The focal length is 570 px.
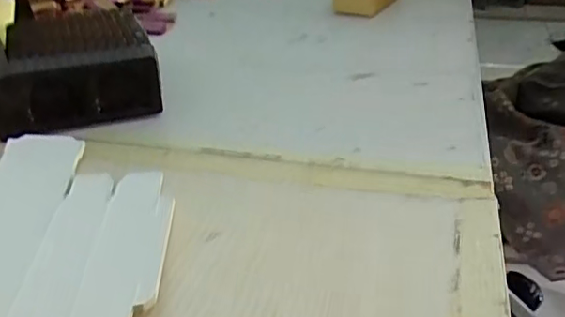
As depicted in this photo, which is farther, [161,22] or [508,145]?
[508,145]

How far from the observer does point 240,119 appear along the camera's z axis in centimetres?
65.4

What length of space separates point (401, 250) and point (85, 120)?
0.275 metres

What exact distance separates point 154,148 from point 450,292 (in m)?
0.242

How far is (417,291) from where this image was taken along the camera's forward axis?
29.5 centimetres

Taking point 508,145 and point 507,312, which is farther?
point 508,145

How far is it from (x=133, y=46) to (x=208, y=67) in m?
0.210

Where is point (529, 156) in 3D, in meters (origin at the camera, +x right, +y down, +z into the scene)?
(0.333, -0.003, 0.768)

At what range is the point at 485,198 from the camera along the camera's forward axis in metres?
0.366

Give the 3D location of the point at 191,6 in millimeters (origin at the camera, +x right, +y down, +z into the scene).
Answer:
(-123, -207, 784)

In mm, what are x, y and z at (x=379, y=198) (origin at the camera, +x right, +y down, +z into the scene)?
(63, 26, 372)

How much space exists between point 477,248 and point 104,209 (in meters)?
0.226

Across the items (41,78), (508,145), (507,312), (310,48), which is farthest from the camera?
(508,145)

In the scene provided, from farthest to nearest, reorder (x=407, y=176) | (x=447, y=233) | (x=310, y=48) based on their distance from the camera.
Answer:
(x=310, y=48) > (x=407, y=176) > (x=447, y=233)

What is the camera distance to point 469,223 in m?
0.341

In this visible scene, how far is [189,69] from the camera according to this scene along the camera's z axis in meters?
0.666

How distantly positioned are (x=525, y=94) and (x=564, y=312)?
65.9cm

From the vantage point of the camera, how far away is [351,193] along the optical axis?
0.377 meters

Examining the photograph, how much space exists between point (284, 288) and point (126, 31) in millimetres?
296

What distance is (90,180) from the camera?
38.0 centimetres

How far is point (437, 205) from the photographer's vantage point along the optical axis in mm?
360

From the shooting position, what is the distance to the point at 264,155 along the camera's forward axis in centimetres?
41.5

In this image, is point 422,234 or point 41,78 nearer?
point 422,234
